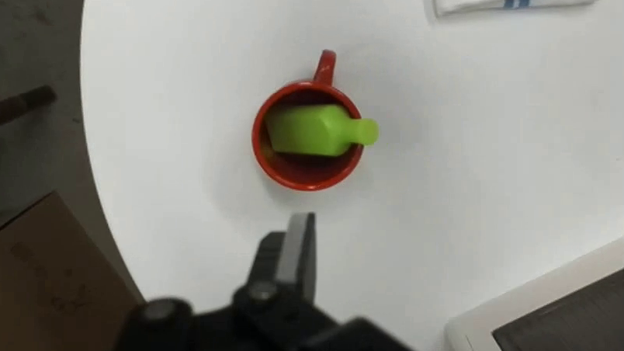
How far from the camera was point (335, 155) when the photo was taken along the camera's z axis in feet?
1.488

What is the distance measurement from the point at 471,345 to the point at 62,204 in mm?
1108

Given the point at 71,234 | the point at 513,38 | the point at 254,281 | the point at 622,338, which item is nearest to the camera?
the point at 254,281

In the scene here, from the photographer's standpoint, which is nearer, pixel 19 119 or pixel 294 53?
pixel 294 53

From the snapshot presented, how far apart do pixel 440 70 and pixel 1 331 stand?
2.815 feet

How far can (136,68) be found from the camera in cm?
51.6

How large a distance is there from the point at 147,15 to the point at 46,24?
0.963 metres

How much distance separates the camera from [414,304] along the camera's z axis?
1.846 feet

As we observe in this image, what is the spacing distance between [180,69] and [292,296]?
43.2cm

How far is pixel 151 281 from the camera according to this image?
0.564 m

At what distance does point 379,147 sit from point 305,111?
0.100m

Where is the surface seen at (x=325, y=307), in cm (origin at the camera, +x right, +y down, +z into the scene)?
(1.4, 13.1, 56.5)

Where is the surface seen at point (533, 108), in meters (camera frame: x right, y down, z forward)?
(0.206, -0.062, 0.512)

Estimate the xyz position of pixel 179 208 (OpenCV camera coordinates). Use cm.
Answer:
(-12.3, 3.1, 54.8)

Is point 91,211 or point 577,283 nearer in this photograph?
point 577,283

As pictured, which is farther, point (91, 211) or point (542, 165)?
point (91, 211)

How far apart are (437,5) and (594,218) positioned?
0.260 m

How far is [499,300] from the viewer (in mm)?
550

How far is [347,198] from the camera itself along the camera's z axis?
53.7 centimetres

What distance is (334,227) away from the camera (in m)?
0.545

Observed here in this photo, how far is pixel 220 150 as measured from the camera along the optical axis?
0.534 meters

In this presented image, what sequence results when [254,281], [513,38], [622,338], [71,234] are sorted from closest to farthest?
[254,281] < [622,338] < [513,38] < [71,234]

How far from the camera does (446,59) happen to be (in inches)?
19.83
